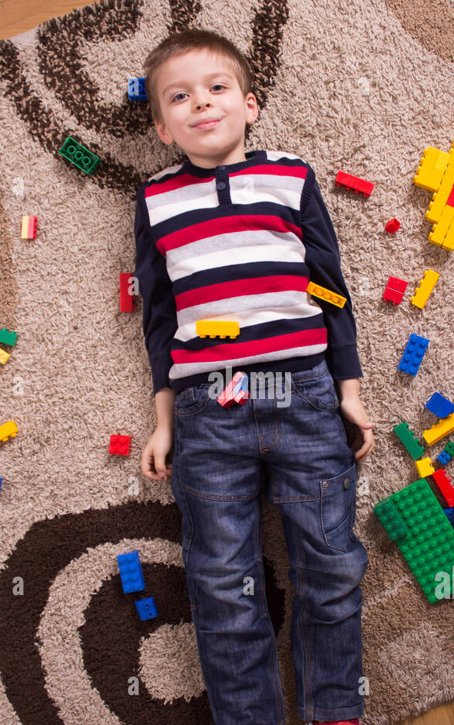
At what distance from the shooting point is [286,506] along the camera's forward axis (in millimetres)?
1055

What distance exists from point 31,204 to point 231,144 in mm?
422

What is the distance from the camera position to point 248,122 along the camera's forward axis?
1228 mm

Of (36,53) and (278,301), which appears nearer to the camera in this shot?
(278,301)

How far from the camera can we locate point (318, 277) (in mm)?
1134

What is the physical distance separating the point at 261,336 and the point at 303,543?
1.16 feet

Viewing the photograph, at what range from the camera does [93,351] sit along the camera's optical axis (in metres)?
1.23

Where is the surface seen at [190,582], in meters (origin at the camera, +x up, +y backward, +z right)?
(-0.38, -1.08, -0.06)

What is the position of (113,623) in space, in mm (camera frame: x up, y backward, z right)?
(-483, -1162, -211)

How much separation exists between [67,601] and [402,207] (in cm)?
97

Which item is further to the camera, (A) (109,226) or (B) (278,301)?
(A) (109,226)

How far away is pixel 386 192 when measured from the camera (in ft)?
4.06

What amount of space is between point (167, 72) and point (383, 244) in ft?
1.58

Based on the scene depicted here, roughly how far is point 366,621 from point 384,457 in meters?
0.31

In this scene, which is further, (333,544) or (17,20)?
(17,20)

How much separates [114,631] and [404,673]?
542 mm

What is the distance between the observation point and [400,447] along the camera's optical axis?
1.19 m

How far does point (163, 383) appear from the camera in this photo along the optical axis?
1136mm

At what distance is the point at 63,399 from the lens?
123 cm

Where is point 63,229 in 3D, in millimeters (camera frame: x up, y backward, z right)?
(249, -1262, -309)

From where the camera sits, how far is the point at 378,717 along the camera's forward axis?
43.7 inches
